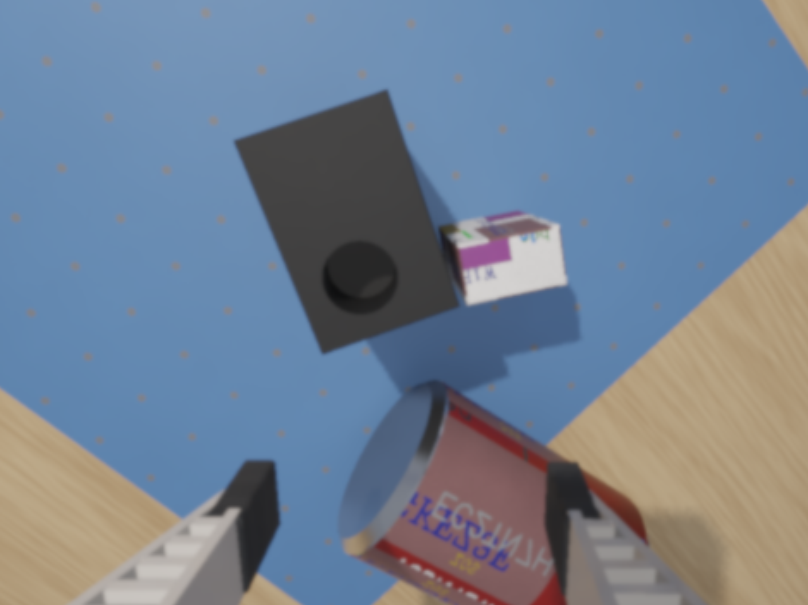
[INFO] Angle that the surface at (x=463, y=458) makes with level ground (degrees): 45
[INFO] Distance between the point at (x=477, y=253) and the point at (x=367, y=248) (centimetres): 4
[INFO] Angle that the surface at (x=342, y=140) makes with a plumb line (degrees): 90
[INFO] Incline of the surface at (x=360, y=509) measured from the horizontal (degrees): 90
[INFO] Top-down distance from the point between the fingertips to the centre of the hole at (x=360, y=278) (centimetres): 5
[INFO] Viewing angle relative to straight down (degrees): 14
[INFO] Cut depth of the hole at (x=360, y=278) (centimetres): 2
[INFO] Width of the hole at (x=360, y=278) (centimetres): 2
